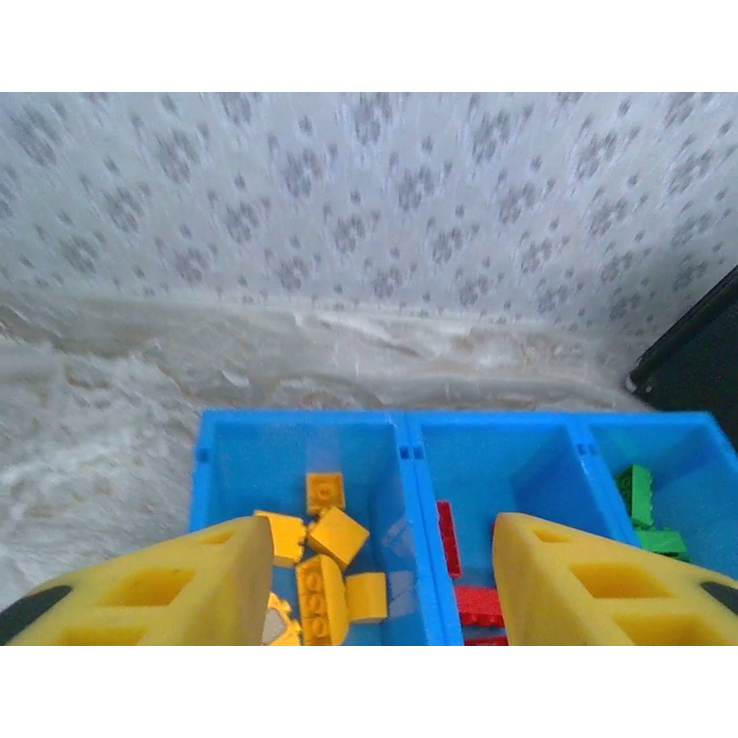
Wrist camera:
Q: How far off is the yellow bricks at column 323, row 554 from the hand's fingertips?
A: roughly 12 inches
